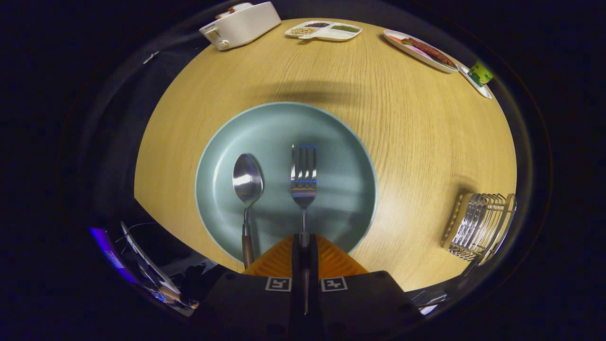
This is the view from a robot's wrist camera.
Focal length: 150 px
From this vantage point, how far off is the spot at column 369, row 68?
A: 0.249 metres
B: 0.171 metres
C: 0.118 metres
B: 0.171 metres
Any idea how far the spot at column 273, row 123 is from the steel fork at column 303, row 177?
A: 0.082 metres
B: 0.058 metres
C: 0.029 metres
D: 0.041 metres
A: 0.082 metres
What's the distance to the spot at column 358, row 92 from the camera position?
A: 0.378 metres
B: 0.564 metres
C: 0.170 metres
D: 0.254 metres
C: 0.170 metres
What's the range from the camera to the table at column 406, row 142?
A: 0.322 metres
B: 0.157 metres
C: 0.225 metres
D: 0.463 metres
B: 0.157 metres
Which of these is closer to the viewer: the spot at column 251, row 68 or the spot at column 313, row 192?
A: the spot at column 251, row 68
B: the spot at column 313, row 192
B: the spot at column 313, row 192
